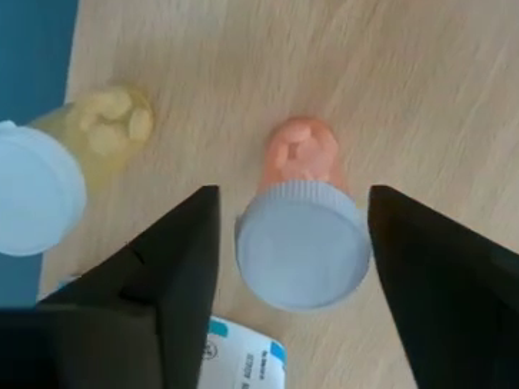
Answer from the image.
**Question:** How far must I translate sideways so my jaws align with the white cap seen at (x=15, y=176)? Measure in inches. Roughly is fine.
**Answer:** Close to 2 in left.

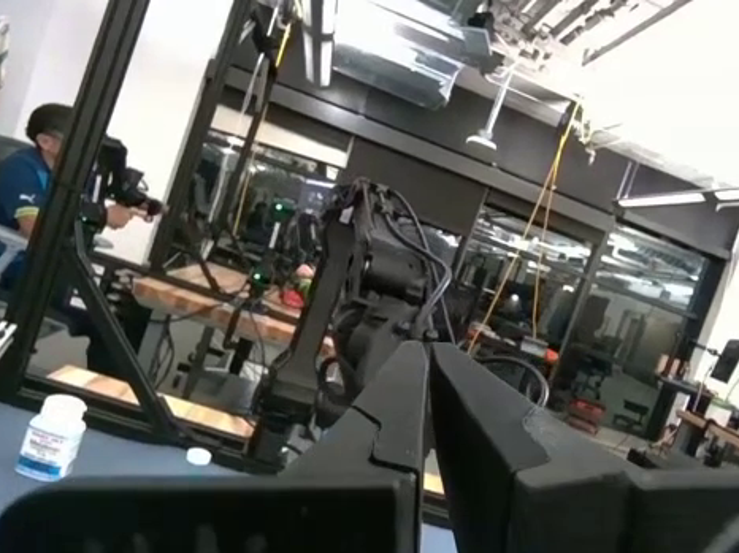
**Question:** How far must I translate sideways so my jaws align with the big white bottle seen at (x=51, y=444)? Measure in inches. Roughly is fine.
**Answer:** Close to 11 in left.

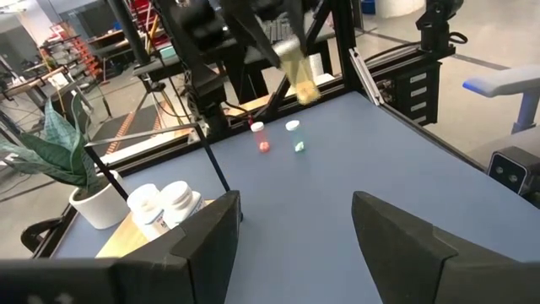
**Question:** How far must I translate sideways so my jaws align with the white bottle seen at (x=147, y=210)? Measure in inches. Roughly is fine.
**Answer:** Close to 7 in left.

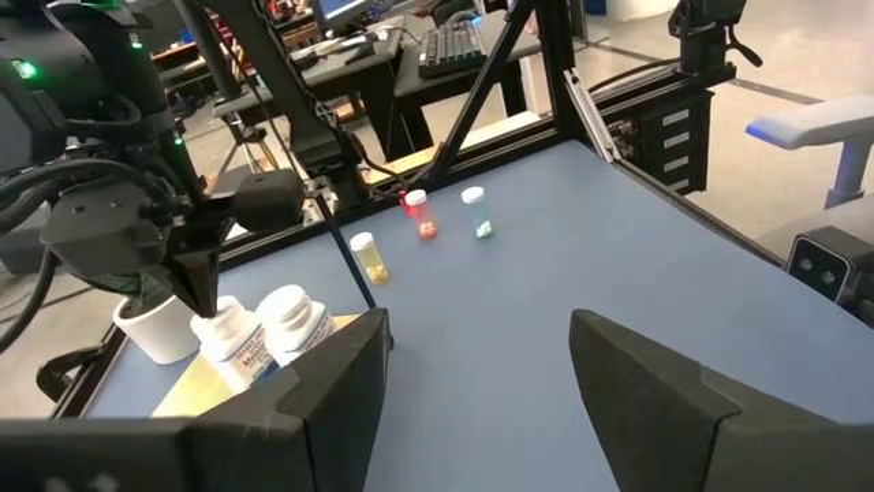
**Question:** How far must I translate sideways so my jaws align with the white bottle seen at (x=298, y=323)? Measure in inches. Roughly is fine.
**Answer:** Close to 5 in left.

